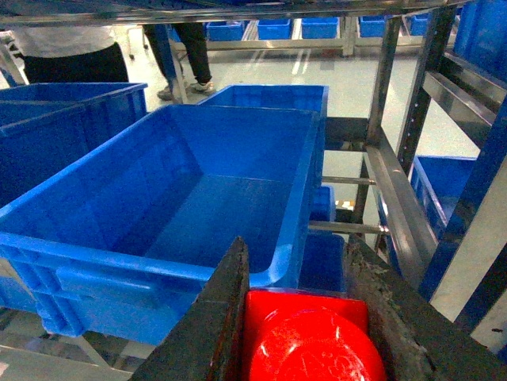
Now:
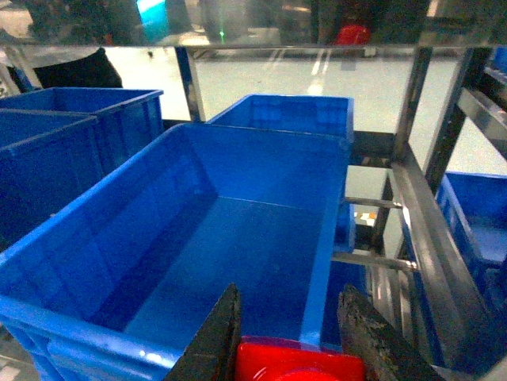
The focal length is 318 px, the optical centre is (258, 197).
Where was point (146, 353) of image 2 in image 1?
[145, 266]
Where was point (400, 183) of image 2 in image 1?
[374, 162]
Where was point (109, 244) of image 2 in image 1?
[103, 209]
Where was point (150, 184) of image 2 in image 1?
[138, 158]
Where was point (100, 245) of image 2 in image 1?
[94, 208]
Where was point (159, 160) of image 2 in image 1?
[147, 136]
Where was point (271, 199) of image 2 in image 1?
[253, 175]
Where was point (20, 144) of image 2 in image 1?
[11, 125]
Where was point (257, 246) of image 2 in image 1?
[240, 214]
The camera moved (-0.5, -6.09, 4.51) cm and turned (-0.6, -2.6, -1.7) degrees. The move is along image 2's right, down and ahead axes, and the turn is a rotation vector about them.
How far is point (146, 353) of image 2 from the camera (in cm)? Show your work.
Same point in image 1: (145, 266)
Lens distortion: small
With the camera's turn undone = (145, 266) rotated by (0.6, 2.6, 1.7) degrees = (159, 258)
Shift in y = 258 - 353 = -95 px
Pixels from centre = 258 - 197 = 61 px
Depth = (focal length * move down - pixels from centre * move ahead) / shift = (318 * (-6.09) - 61 * 4.51) / (-95) = (-1936.62 - 275.11) / (-95) = -2211.73 / (-95) = 23.3 cm
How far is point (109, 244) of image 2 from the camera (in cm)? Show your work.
Same point in image 1: (103, 209)
Lens distortion: small
With the camera's turn undone = (103, 209) rotated by (0.6, 2.6, 1.7) degrees = (120, 201)
Shift in y = 201 - 244 = -43 px
Pixels from centre = 201 - 197 = 4 px
Depth = (focal length * move down - pixels from centre * move ahead) / shift = (318 * (-6.09) - 4 * 4.51) / (-43) = (-1936.62 - 18.04) / (-43) = -1954.66 / (-43) = 45.5 cm
